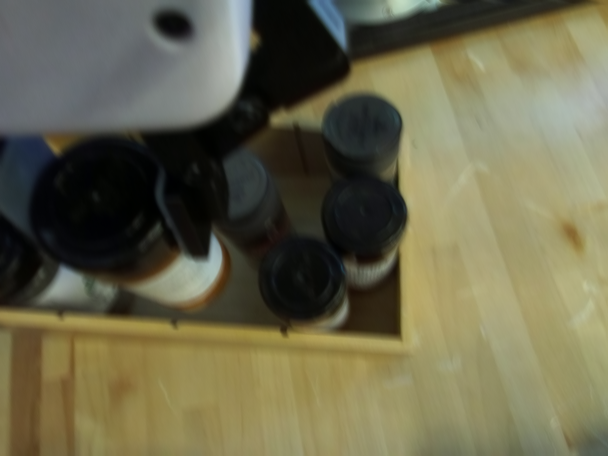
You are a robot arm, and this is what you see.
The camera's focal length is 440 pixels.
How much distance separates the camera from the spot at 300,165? Its depth is about 34.6 cm.
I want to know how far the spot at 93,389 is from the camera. It's about 33.6 cm away.
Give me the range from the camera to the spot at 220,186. Somewhere near 14.4 cm.
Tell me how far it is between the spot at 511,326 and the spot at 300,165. Somewhere around 19.2 cm.
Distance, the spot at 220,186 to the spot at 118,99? Straight line: 6.1 cm.
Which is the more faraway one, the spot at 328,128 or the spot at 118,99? The spot at 328,128 is further.
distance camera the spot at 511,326 31.3 cm or so.
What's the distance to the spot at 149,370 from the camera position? About 33.6 cm.
